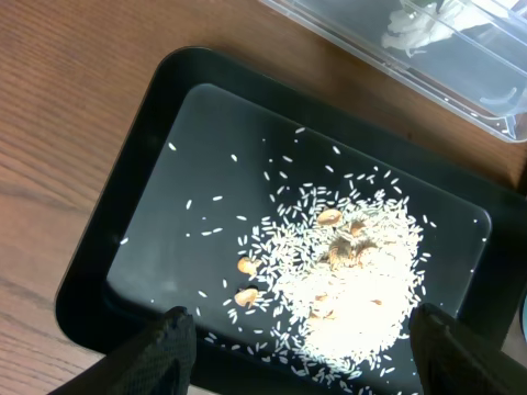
Question: In gripper-forward terms, how far away is the black tray at (216, 110) from the tips? Use a full sentence.
Answer: The approach-axis offset between the TCP and the black tray at (216, 110) is 17.4 cm.

Question: How should the TCP move vertically in its camera image, up or down, to point straight at the black tray at (216, 110)? Use a full sentence.
Answer: To be aimed dead at the black tray at (216, 110), I should move in my camera view up.

Question: Would a move to the left bring the gripper in line with the black tray at (216, 110)? Reply YES or NO.
Answer: YES

